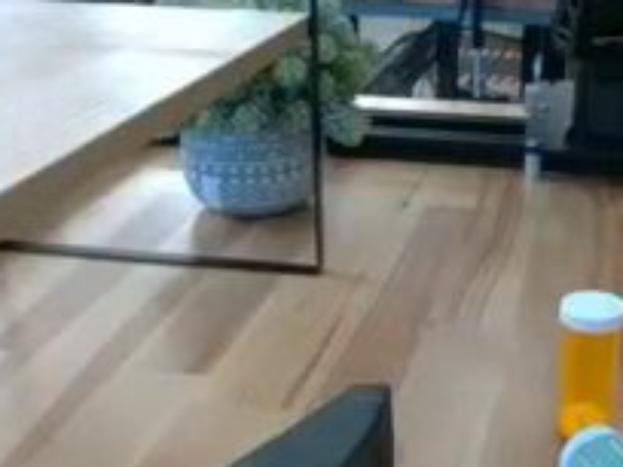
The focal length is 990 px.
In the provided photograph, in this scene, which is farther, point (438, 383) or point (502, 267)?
point (502, 267)

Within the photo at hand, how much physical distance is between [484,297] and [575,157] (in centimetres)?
21.5

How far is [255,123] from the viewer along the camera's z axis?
614 millimetres

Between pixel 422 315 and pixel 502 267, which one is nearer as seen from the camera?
pixel 422 315

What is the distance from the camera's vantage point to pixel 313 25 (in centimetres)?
52.7

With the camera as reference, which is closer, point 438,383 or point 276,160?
point 438,383

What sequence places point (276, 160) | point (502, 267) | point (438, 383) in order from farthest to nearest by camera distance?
point (276, 160) → point (502, 267) → point (438, 383)

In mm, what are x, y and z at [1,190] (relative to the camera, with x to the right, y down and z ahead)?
(-80, -11, 283)

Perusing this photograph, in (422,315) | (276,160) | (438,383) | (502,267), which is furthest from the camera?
(276,160)

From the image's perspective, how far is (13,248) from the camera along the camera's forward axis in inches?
24.91

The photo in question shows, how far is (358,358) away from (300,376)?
0.031m

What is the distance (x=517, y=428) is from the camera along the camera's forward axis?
41.6cm

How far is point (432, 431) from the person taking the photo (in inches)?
16.47

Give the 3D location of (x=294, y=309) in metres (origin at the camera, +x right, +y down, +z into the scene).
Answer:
(-0.007, 0.041, 0.537)

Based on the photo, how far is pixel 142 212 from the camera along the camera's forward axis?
2.224ft

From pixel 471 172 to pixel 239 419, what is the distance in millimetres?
349

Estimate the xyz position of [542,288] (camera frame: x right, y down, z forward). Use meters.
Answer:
(0.130, 0.031, 0.544)

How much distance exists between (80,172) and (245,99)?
291mm

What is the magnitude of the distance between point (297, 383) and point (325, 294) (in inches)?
3.72

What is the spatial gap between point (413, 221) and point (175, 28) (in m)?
0.224

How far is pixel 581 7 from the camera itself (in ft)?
2.245

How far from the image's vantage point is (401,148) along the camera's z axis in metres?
0.765

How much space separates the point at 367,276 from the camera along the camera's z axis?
0.570m
